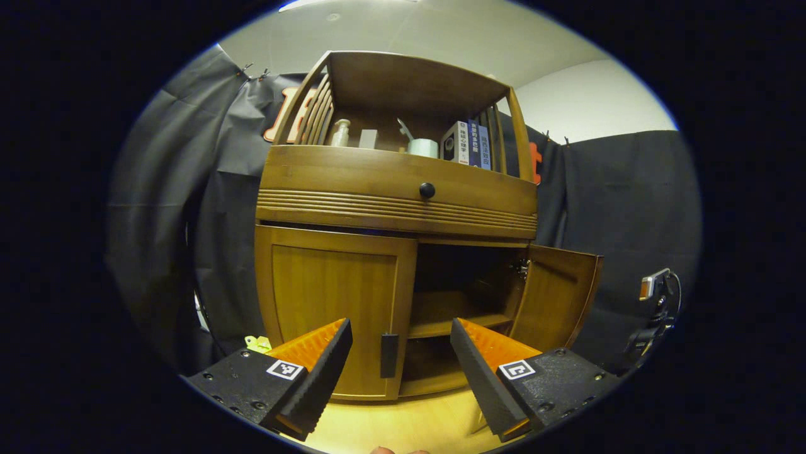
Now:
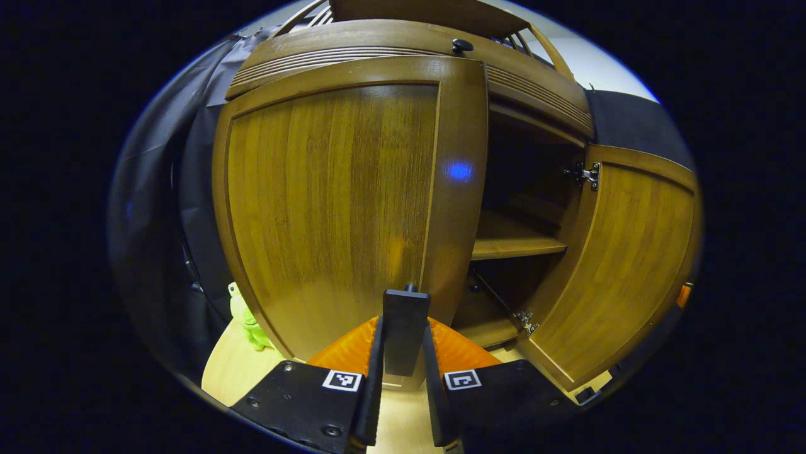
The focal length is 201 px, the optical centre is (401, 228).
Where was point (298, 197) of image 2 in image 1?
[345, 298]
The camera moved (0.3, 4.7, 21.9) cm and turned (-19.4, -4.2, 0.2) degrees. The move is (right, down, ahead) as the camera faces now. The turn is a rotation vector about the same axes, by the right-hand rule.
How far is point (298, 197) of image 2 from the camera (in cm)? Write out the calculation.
Same point in image 1: (345, 298)
Lens distortion: too large to triangulate
Depth: about 13.3 cm
